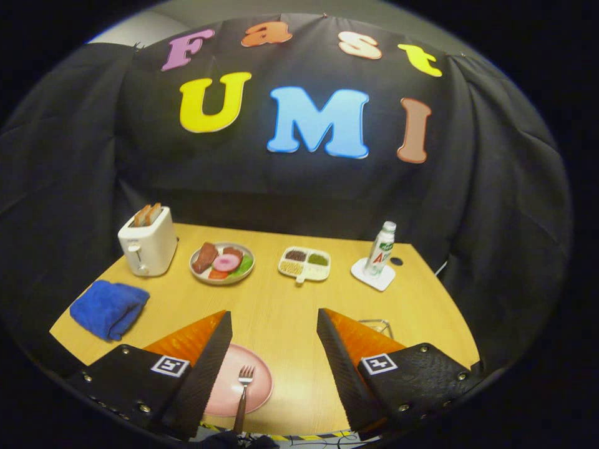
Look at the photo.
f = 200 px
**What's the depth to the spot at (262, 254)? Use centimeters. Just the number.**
58.0

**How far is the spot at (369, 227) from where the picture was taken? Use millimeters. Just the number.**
684

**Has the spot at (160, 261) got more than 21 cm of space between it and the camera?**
Yes

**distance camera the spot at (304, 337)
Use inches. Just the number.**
13.3

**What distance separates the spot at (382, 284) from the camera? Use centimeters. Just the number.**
49.9

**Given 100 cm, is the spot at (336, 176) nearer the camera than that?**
Yes

